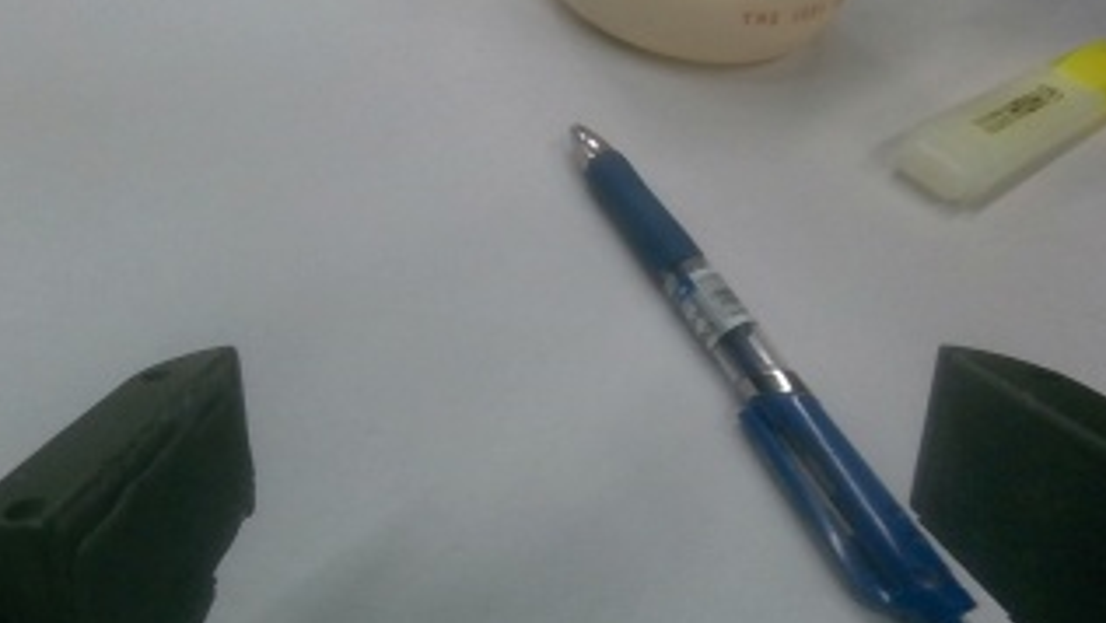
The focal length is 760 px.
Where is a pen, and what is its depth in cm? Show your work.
Location: (743, 348)
Opposite edges: (745, 437), (807, 391)
Size in the image = √((807 - 745)² + (437 - 391)²) = 77 px
Actual size ≈ 1.5 cm
Depth = focal length · actual size / size in the image = 760 · 1.5 / 77 = 14.8 cm
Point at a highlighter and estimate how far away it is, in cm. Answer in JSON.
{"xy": [1027, 110], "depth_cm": 22.1}
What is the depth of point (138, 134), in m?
0.191
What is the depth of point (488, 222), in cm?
18.5
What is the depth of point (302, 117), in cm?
20.3
